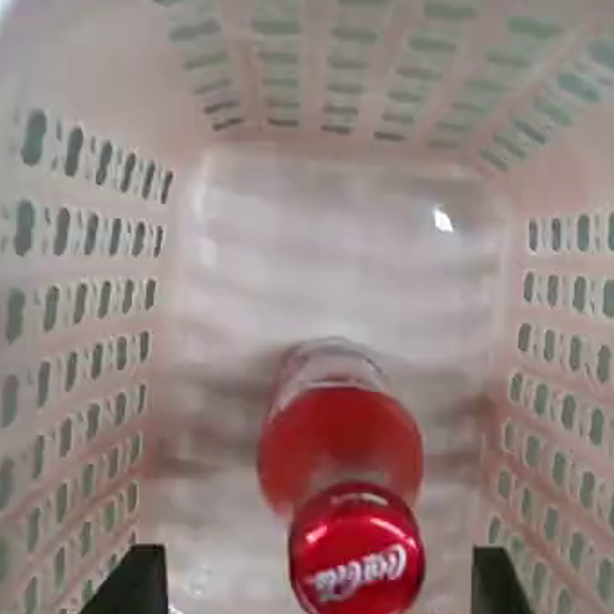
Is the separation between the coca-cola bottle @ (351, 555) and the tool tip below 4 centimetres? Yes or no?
yes
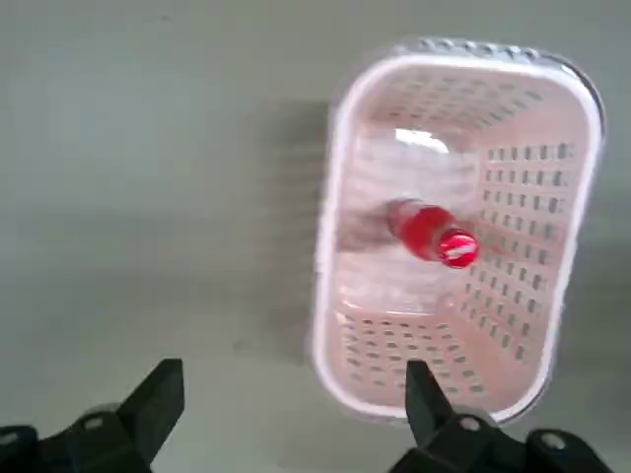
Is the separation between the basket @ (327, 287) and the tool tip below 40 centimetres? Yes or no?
yes
